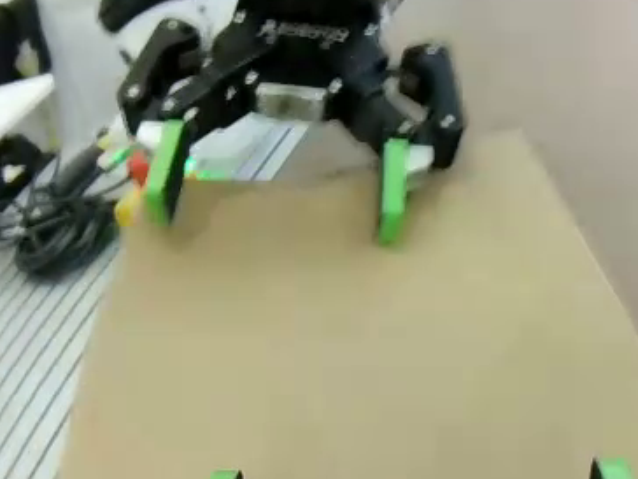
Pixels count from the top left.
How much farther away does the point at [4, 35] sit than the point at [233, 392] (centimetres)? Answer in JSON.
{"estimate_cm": 164.2}
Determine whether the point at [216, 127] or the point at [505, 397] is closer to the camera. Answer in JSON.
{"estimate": "point at [505, 397]"}
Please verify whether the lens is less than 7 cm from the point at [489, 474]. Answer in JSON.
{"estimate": false}
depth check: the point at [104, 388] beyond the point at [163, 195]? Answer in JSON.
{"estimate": false}
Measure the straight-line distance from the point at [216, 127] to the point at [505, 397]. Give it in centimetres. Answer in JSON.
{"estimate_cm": 18.5}
